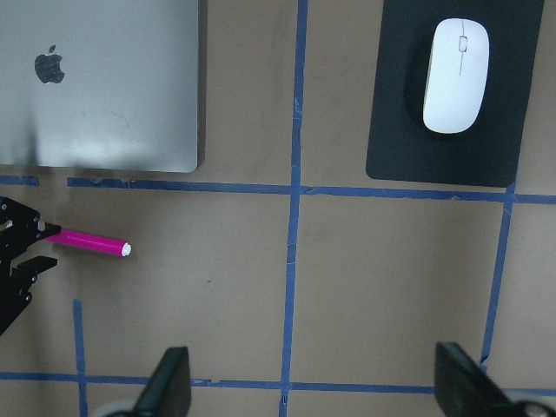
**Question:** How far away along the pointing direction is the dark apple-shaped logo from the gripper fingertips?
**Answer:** approx. 27.3 centimetres

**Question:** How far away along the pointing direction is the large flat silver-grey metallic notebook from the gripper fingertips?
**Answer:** approx. 27.6 centimetres

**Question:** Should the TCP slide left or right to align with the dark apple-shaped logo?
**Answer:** left

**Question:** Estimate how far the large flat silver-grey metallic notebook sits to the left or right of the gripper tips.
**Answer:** 18.7 centimetres to the left

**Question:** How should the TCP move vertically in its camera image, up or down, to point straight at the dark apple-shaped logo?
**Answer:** up

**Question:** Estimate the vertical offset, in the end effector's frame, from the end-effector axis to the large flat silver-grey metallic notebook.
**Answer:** 14.4 centimetres up

